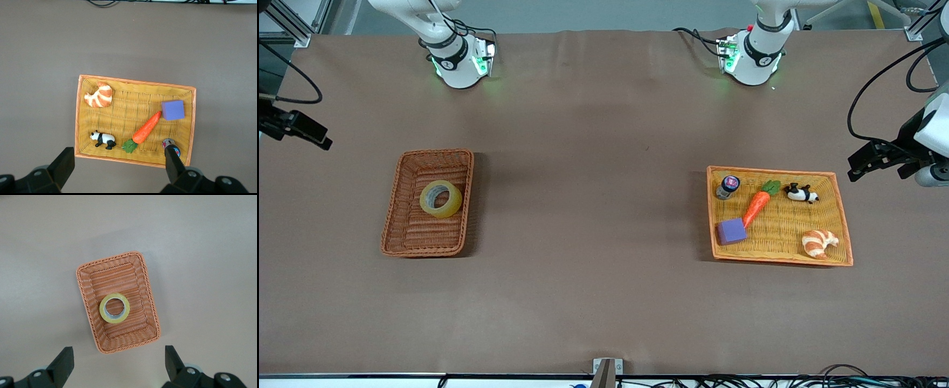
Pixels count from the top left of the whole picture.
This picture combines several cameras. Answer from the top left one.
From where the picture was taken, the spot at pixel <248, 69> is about 56 cm away.
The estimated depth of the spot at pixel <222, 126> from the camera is 57 cm.
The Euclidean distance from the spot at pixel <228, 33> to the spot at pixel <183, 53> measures 18 cm.
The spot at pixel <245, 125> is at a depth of 57 cm.
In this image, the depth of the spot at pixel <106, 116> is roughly 58 cm.
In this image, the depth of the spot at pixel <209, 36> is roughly 56 cm.
